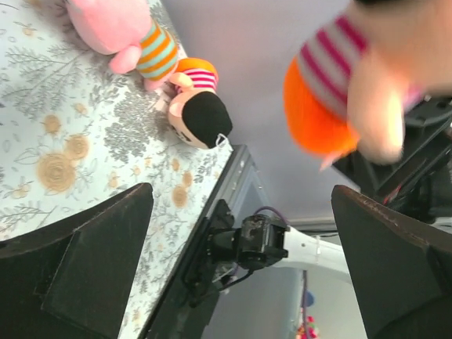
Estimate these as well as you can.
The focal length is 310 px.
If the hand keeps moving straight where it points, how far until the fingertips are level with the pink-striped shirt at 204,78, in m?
Close to 0.367m.

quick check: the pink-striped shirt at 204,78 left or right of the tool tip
Left, as far as I can tell.

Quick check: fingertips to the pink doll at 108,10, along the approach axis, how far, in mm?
I'd say 277mm.

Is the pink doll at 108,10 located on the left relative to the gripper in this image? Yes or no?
Yes.

